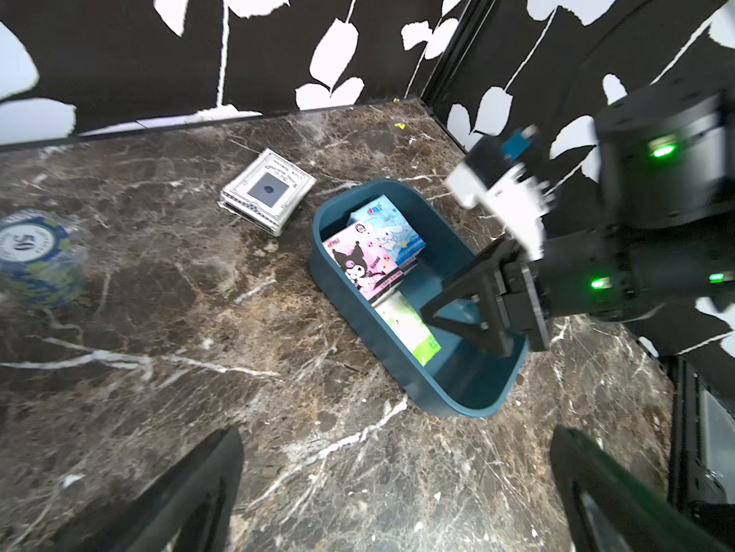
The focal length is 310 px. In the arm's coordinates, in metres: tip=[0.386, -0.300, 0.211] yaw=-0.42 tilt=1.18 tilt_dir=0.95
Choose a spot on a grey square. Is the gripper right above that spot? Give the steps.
Grey square: pixel (270, 188)
Spot straight below the gripper: (291, 492)
Error right in the image ~ -0.083 m
Error up in the image ~ 0.257 m
Image right, in the arm's axes = (cos(yaw), sin(yaw)) = (cos(-0.42), sin(-0.42)) = (0.913, -0.408)
Image up, in the arm's axes = (-sin(yaw), cos(yaw)) = (0.408, 0.913)
Move = error right * image right + error up * image up = -0.083 * (0.913, -0.408) + 0.257 * (0.408, 0.913) = (0.029, 0.269) m
Goal = tip + move = (0.386, -0.300) + (0.029, 0.269) = (0.415, -0.031) m
Length of the move = sqrt(0.029**2 + 0.269**2) = 0.271 m
Lined up (within 0.02 m)? 0.271 >= 0.02, so no
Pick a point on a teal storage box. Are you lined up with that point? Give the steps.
Teal storage box: pixel (463, 384)
Spot straight below the gripper: (291, 492)
Error right in the image ~ 0.166 m
Error up in the image ~ 0.098 m
Image right, in the arm's axes = (cos(yaw), sin(yaw)) = (cos(-0.42), sin(-0.42)) = (0.913, -0.408)
Image up, in the arm's axes = (-sin(yaw), cos(yaw)) = (0.408, 0.913)
Move = error right * image right + error up * image up = 0.166 * (0.913, -0.408) + 0.098 * (0.408, 0.913) = (0.192, 0.022) m
Goal = tip + move = (0.386, -0.300) + (0.192, 0.022) = (0.578, -0.278) m
Length of the move = sqrt(0.192**2 + 0.022**2) = 0.193 m
Lined up (within 0.02 m)? 0.193 >= 0.02, so no
